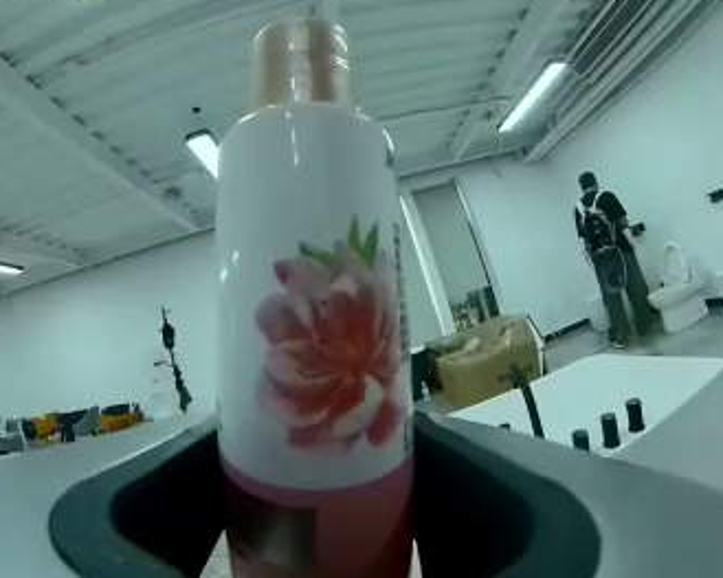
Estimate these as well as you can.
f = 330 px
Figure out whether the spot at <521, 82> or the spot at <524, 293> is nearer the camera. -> The spot at <521, 82>.
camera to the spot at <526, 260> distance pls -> 4.53 metres.
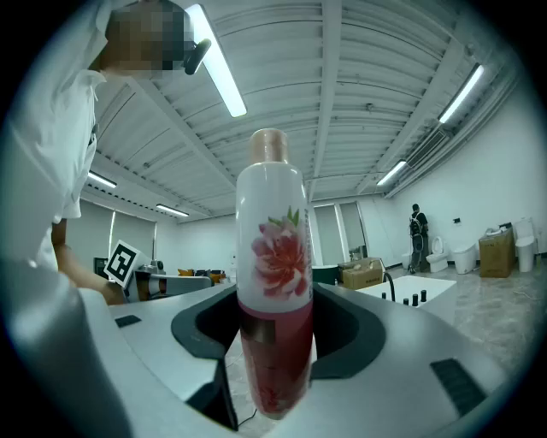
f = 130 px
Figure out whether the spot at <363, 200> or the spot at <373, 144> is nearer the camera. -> The spot at <373, 144>.
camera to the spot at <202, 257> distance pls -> 4.57 metres.
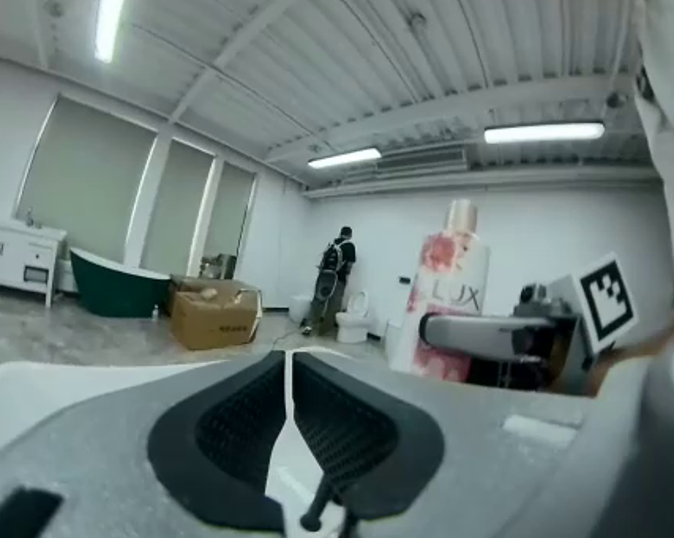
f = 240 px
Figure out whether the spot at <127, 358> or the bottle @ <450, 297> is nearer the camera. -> The bottle @ <450, 297>.
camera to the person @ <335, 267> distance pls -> 3.93 metres.
